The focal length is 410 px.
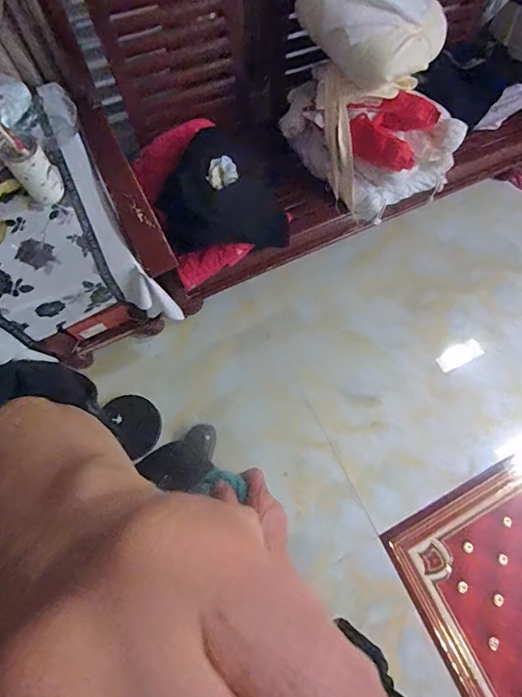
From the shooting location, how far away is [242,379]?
4.653 feet

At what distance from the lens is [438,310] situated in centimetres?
144.3

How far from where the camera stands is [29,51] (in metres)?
1.083

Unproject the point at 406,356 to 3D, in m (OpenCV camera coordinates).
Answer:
(0.504, 0.026, 1.403)

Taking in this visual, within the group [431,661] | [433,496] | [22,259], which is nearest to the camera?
[22,259]

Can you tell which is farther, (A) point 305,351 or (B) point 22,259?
(A) point 305,351

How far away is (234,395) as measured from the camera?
141.1cm

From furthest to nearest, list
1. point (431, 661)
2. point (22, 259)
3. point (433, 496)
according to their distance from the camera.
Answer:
point (433, 496)
point (431, 661)
point (22, 259)

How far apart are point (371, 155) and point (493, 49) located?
75.3cm

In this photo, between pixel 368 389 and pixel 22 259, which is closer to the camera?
pixel 22 259

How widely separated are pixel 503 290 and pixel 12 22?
66.36 inches

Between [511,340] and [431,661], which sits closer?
[431,661]

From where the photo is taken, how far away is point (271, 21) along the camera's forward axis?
1175 millimetres

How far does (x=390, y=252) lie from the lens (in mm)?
1462

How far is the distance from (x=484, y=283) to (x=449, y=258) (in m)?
0.157

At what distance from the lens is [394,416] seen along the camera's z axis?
54.28 inches

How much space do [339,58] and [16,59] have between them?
2.782 feet

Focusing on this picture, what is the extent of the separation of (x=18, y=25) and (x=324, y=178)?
87.1 centimetres

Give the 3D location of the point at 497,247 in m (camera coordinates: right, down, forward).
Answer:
(0.893, -0.381, 1.487)

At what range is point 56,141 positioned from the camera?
104.3cm

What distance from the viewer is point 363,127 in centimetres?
111.0

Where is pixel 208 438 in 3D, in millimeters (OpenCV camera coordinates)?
(-151, 260, 1241)

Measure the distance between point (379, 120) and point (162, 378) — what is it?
1018 millimetres
